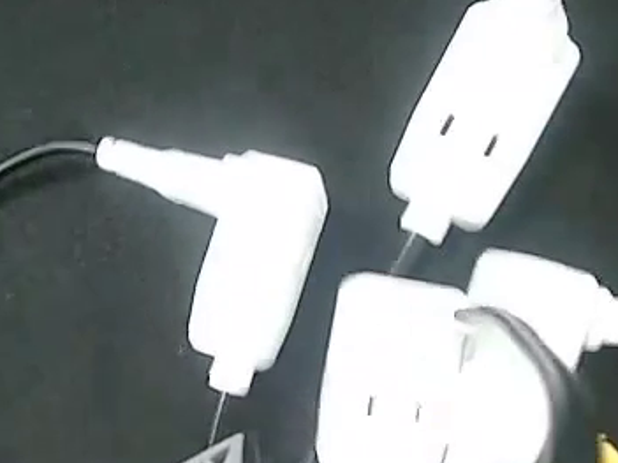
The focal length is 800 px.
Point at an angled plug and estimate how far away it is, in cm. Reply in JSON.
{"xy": [511, 58], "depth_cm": 18.3}
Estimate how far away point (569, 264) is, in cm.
20.4
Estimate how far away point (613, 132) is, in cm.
20.4
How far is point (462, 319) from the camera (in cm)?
18.0
